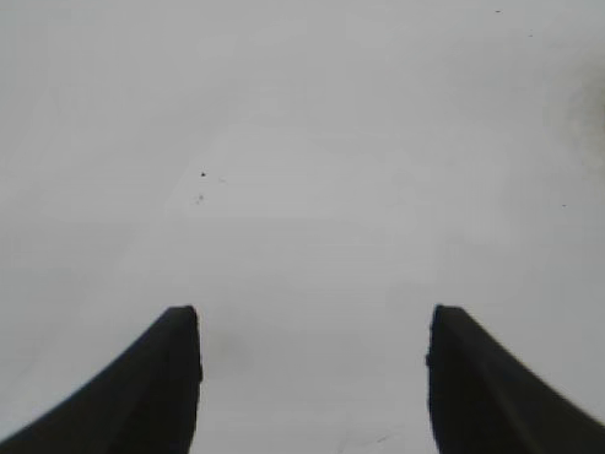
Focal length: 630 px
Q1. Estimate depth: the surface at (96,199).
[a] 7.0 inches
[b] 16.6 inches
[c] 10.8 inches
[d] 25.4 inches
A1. b

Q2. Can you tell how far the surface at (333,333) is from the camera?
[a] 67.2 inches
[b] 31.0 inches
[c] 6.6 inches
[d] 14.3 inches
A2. d

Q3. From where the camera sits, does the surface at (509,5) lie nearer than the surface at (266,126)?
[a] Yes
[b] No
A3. b

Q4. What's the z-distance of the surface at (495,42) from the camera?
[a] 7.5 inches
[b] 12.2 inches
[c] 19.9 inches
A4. c

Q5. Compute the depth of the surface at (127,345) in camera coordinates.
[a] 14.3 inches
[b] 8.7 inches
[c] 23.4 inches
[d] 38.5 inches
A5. a

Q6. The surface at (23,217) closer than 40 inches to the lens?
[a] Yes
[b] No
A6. a

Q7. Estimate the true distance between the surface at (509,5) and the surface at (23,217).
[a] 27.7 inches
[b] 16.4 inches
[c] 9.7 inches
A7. b

